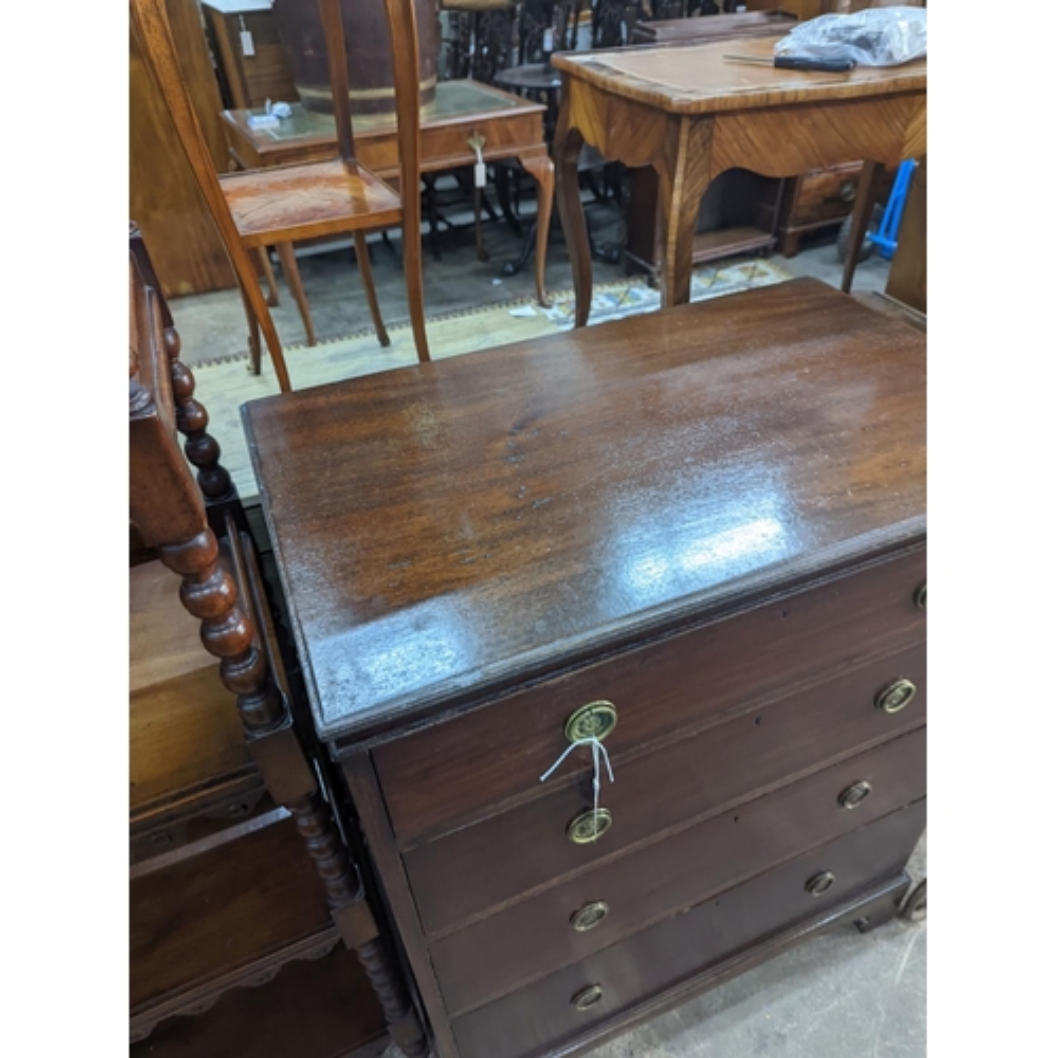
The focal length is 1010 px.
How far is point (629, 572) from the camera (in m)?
1.275
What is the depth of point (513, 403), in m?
1.517
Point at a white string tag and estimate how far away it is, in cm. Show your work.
Position in the image: (595, 771)
Edge pixels: (580, 739), (597, 836)
Apparent size = √((597 − 580)² + (836 − 739)²) = 98 px
Physical size ≈ 12.7 cm
Depth = focal length × physical size ÷ apparent size = 1010 × 12.7 ÷ 98 = 130.9 cm
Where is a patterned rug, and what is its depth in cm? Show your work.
Position in the image: (445, 343)
Edge pixels: (208, 407), (779, 267)
Apparent size = √((779 − 208)² + (407 − 267)²) = 588 px
Physical size ≈ 168.2 cm
Depth = focal length × physical size ÷ apparent size = 1010 × 168.2 ÷ 588 = 288.9 cm
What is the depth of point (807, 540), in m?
1.301
